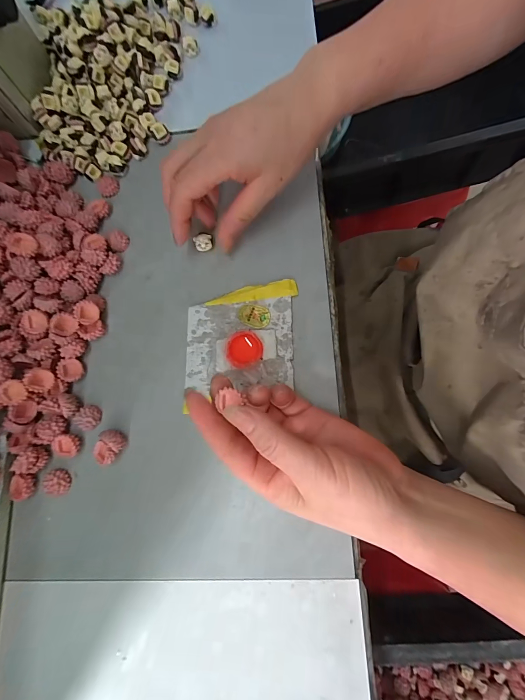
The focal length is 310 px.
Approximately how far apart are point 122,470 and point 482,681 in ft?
1.811

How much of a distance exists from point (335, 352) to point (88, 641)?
0.285 m

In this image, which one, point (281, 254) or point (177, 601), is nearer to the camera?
point (177, 601)

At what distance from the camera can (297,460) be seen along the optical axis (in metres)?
0.173

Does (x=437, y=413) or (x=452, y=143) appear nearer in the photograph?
(x=437, y=413)

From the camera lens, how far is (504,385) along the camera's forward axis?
0.214 metres

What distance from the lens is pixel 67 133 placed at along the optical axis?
304 mm

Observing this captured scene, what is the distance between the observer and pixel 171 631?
0.706ft

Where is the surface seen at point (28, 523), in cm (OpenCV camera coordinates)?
(-18.6, 14.0, 24.5)

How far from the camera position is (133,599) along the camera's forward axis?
22.2 centimetres

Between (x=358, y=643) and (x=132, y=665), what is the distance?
16.0 centimetres

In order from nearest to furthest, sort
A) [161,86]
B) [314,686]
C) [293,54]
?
[314,686] < [161,86] < [293,54]

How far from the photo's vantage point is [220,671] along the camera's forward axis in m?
0.206

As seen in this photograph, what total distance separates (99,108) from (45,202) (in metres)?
0.108

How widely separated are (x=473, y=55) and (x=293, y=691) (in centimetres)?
48.8

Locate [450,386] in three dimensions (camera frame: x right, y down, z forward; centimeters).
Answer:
(15.6, 3.1, 25.5)

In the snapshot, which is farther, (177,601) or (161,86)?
(161,86)

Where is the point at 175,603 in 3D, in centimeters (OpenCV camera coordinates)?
(-6.3, 18.5, 21.9)

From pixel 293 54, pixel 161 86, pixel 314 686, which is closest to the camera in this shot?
pixel 314 686

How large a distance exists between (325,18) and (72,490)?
0.893 metres

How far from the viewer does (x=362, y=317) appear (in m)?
0.359

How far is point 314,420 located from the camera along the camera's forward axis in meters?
0.220

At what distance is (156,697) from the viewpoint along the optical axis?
20.7 cm
